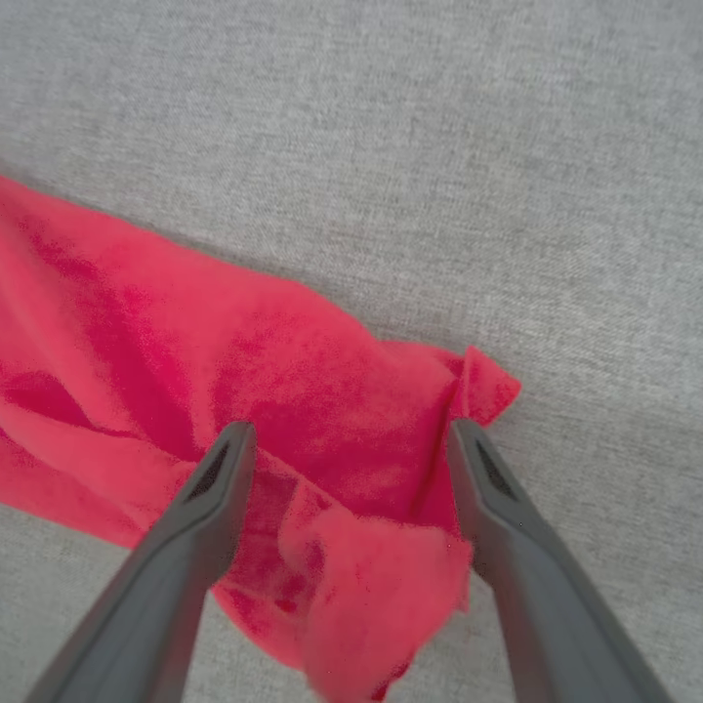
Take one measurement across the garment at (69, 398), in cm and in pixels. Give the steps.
True size ≈ 8.9 cm
Edge pixels: (28, 510), (133, 226)
Size in the image = √((133 − 28)² + (510 − 226)²) = 303 px
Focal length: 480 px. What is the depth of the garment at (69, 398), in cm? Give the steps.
Distance = focal length × true size / size in the image = 480 × 8.9 / 303 = 14.1 cm
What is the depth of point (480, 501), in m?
0.081
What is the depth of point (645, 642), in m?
0.121
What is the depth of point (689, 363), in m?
0.122
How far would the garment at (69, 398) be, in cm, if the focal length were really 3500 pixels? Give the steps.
Distance = focal length × true size / size in the image = 3500 × 8.9 / 303 = 102.8 cm
